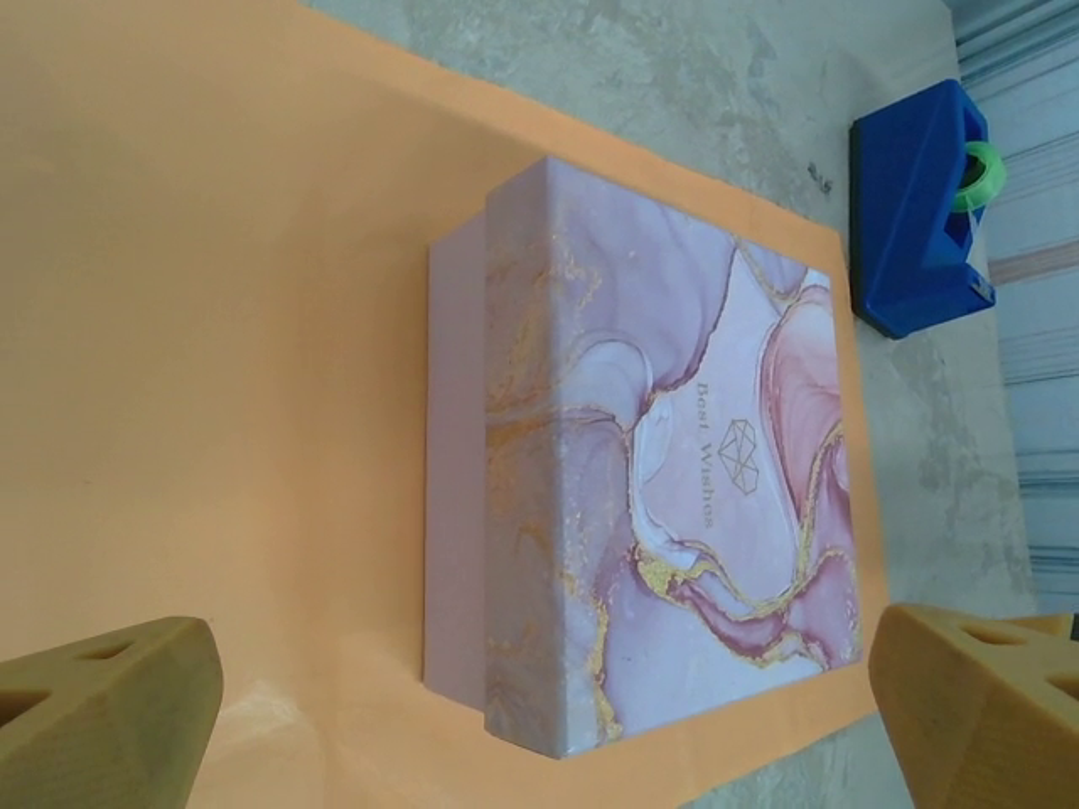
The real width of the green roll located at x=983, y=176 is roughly 3 cm.
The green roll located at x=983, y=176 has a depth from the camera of 41 cm.
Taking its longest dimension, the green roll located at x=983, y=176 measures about 4 cm.
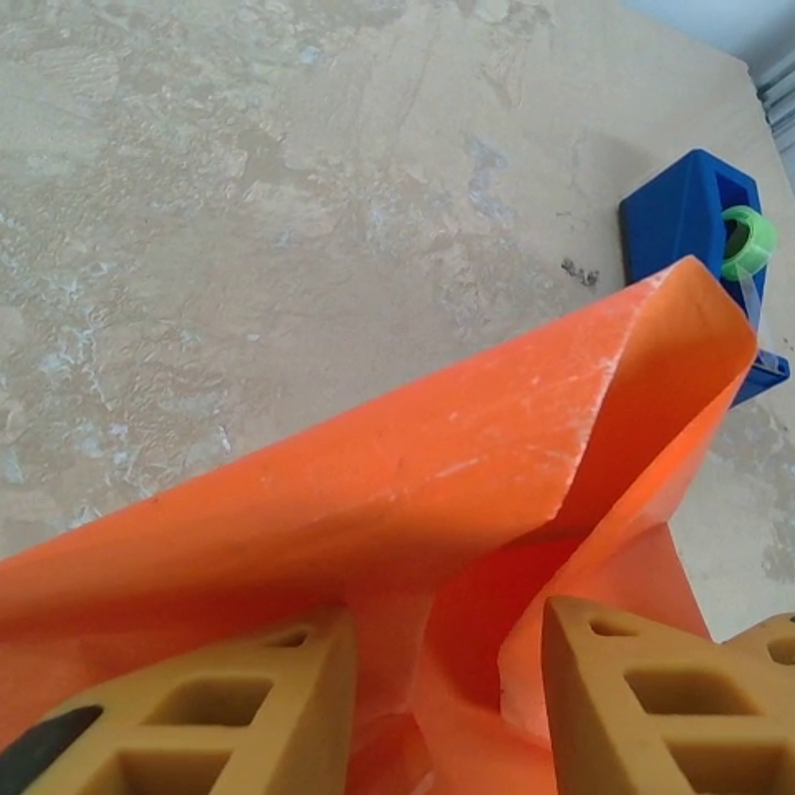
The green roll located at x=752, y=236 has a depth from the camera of 37 cm.
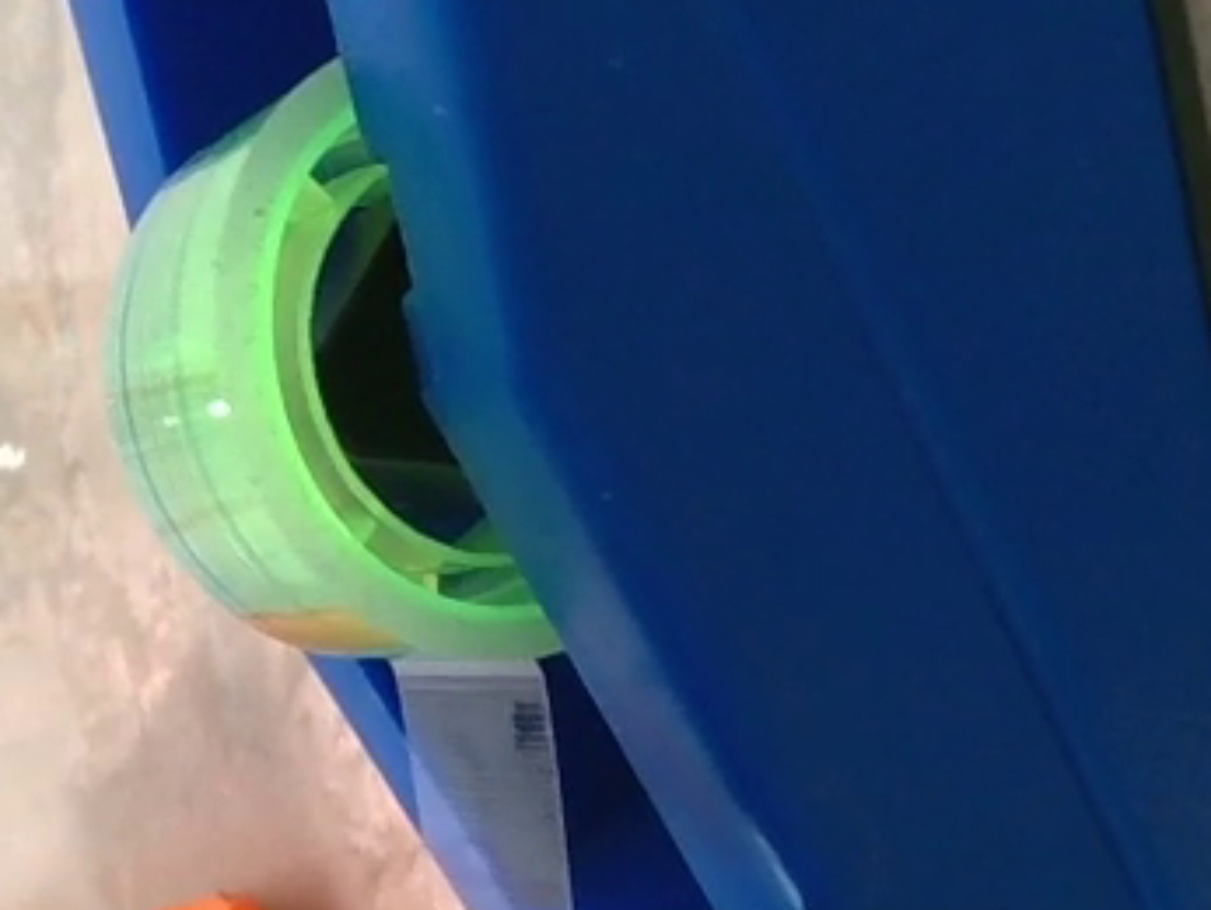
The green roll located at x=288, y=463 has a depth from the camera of 8 cm.
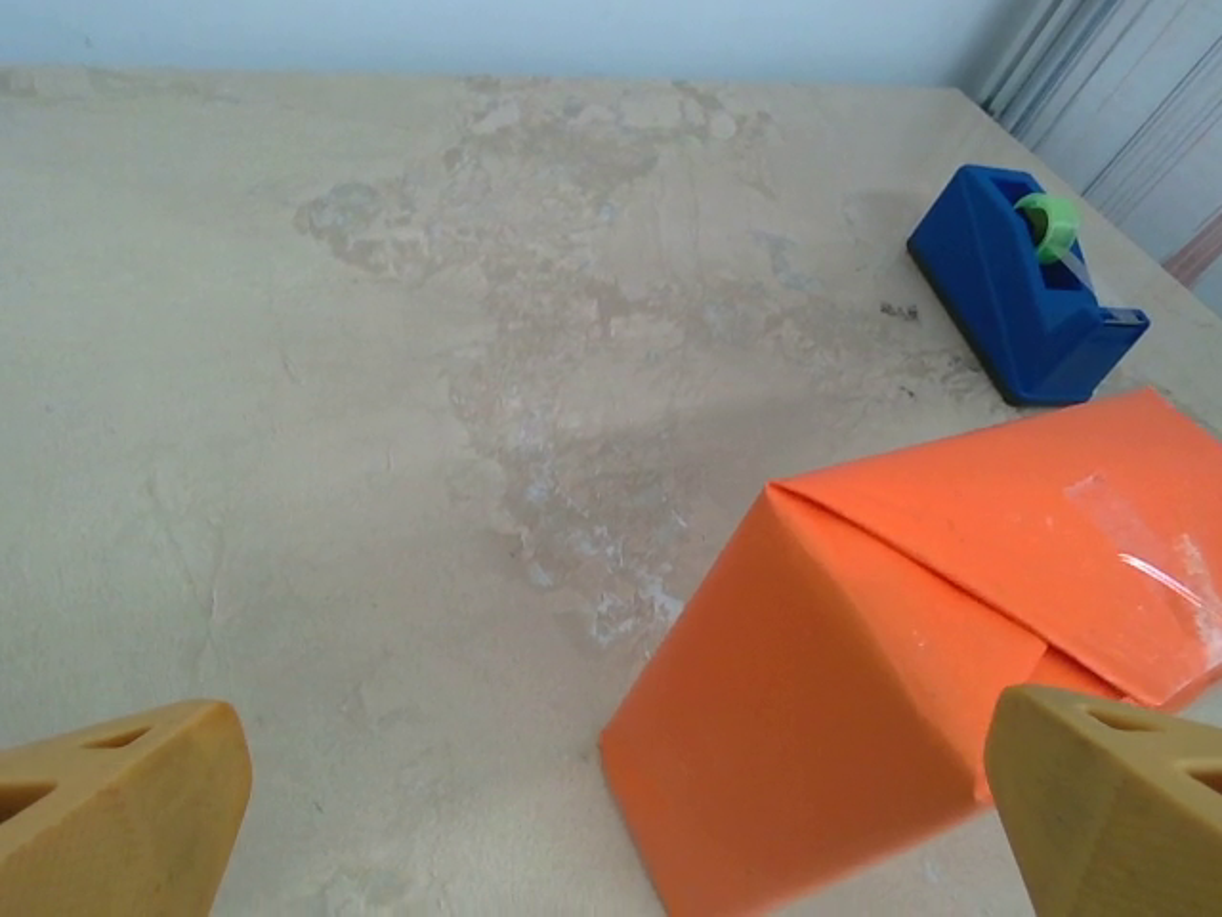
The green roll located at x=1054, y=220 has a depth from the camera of 44 cm.
